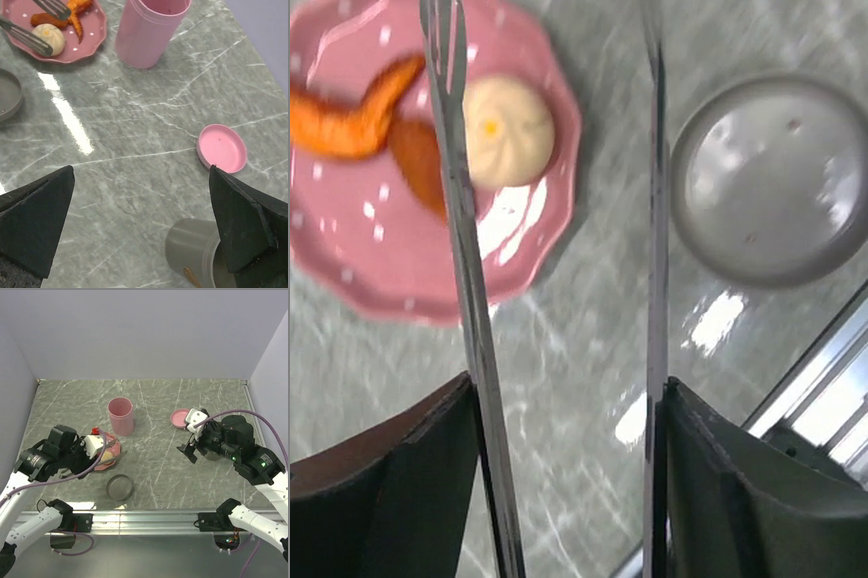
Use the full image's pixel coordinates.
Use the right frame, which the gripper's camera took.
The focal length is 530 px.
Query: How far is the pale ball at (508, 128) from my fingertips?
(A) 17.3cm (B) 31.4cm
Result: (A)
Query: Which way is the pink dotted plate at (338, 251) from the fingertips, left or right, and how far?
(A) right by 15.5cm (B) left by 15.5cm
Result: (B)
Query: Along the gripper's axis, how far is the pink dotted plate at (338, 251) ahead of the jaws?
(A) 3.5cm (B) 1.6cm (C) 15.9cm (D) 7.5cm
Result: (C)
